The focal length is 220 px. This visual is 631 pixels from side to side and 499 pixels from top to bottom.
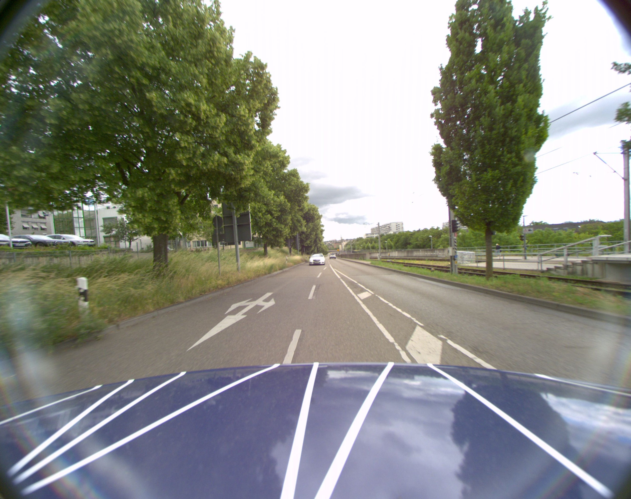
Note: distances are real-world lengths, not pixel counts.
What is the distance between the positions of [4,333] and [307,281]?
9843 millimetres

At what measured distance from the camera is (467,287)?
8.16m

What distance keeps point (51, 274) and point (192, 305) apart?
4.43 m

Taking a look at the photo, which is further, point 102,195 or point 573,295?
point 102,195

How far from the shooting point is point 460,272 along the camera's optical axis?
15123 mm

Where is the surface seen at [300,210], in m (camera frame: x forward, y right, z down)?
(24.85, -1.84, -4.68)

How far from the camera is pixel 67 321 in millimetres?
4092

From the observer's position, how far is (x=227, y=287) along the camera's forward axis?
9.82 metres

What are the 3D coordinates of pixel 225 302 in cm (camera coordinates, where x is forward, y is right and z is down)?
(768, -315, 176)

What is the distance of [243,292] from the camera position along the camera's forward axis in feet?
30.9

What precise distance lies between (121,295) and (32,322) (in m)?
3.05

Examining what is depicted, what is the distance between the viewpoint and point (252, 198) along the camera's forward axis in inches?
375

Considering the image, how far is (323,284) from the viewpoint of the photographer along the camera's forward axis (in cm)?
1126

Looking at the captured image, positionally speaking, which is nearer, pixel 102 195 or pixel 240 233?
pixel 102 195

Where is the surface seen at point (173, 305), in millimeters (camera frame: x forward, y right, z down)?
(6858, -4437, 1641)

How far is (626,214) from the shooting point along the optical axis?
47.2 ft

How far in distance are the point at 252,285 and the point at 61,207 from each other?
721 cm

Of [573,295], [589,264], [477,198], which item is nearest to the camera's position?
[573,295]

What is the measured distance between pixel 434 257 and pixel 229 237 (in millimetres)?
31374

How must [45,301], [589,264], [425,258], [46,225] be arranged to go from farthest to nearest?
[46,225]
[425,258]
[589,264]
[45,301]

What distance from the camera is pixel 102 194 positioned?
634cm

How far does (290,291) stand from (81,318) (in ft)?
20.2

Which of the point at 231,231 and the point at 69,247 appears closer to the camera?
the point at 231,231
